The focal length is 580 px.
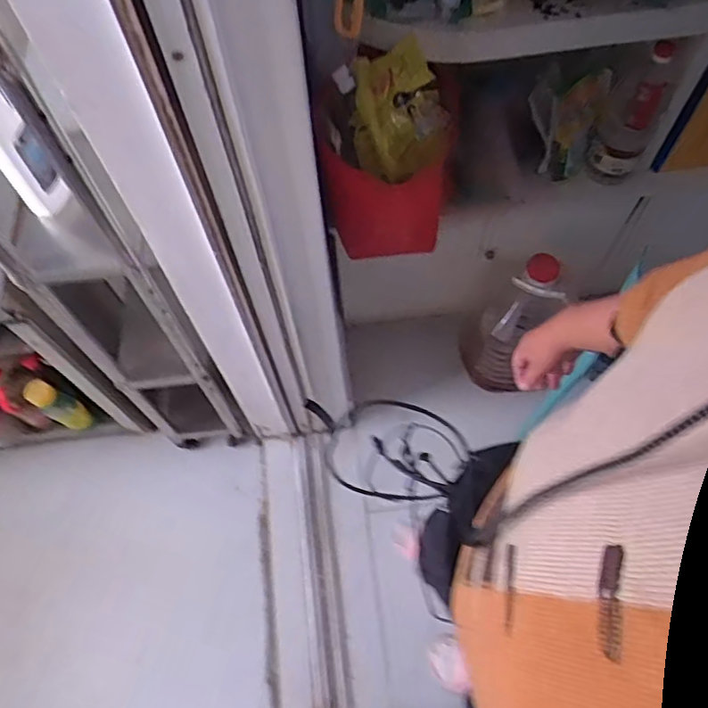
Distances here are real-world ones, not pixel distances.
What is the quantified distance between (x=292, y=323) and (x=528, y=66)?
1.958 ft

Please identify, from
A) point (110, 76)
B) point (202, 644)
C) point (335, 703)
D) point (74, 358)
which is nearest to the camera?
point (110, 76)

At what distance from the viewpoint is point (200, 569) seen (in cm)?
145.2

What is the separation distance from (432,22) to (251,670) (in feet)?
4.51

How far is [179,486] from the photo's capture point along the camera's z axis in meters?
1.53

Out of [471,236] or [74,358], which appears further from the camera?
[471,236]

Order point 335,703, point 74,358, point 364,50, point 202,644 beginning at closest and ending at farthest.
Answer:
point 364,50 → point 74,358 → point 335,703 → point 202,644

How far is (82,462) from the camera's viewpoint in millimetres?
1532

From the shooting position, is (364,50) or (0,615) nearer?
(364,50)

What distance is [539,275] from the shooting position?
120.3 centimetres

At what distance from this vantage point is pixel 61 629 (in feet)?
4.57

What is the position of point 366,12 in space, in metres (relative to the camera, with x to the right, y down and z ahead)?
(0.020, -0.554, 0.939)

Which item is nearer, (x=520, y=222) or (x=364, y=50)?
(x=364, y=50)

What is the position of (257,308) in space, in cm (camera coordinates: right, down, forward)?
(-16.1, -7.5, 96.4)

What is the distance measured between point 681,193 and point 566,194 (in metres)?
0.26

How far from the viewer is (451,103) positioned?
3.435 feet

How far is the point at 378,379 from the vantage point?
5.272 ft

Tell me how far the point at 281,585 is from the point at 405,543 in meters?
0.31

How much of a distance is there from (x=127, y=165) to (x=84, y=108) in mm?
80

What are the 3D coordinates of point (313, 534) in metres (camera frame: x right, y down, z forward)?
(-0.098, 0.434, 1.390)

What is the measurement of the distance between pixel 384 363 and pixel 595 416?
50.00 inches

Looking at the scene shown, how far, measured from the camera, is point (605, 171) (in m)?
1.18

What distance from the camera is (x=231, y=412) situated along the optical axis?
1.37 meters
